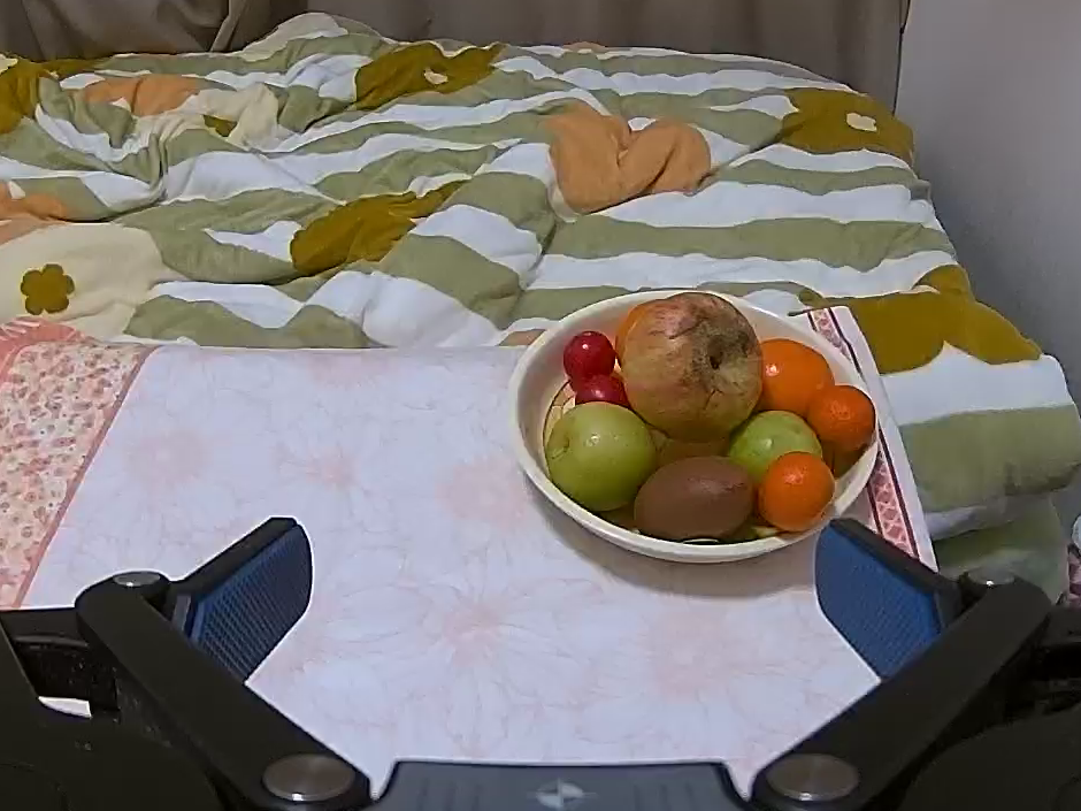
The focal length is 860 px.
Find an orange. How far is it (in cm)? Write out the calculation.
Location: (797, 488)
Endpoints: (775, 526), (817, 456)
Span in pixels = √((817 - 775)² + (526 - 456)²) = 82 px
Actual span ≈ 3.7 cm
Depth = focal length · actual span / span in pixels = 860 · 3.7 / 82 = 38.8 cm
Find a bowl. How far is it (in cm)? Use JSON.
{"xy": [535, 389], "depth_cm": 48.1}
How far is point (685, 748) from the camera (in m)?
0.34
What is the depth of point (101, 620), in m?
0.08
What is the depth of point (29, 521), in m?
0.42
